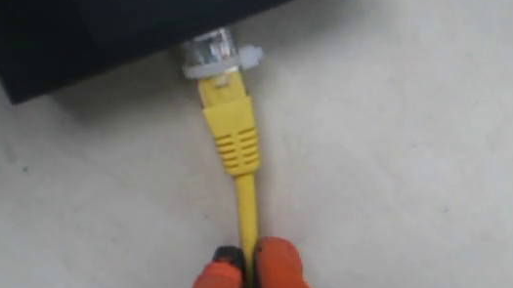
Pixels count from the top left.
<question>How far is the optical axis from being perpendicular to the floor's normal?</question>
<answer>72 deg</answer>
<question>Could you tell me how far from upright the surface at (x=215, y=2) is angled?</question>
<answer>89 deg</answer>
